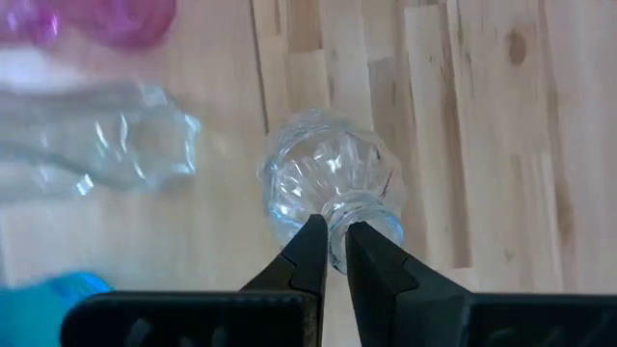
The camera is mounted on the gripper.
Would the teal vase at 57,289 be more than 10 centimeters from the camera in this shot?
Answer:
Yes
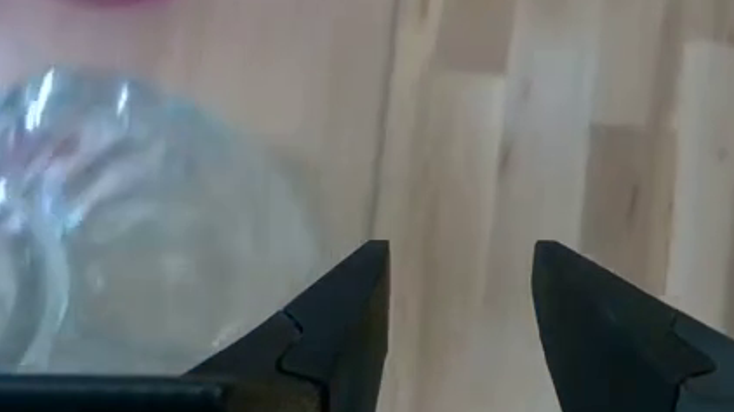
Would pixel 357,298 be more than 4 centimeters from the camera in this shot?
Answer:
Yes
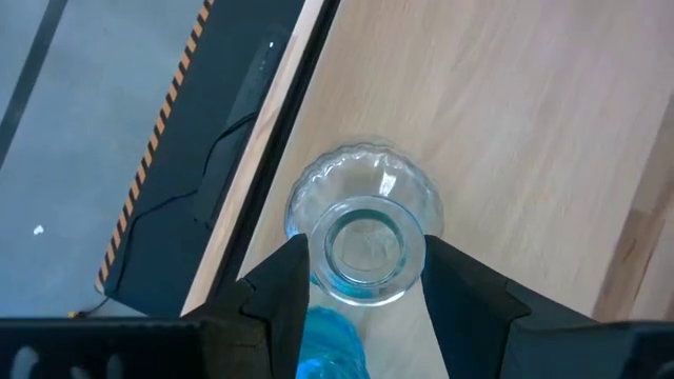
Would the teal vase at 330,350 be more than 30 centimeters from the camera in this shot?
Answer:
No
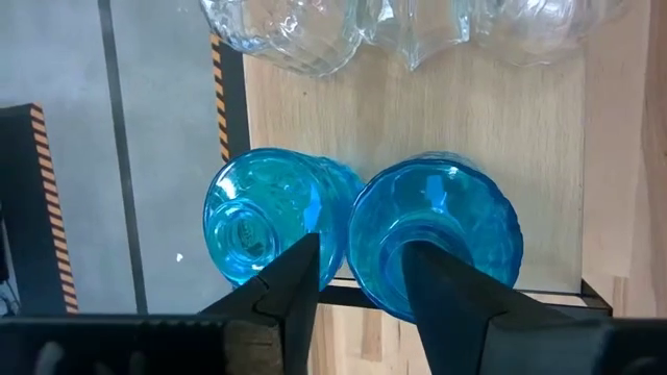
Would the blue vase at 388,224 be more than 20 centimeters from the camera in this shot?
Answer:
No
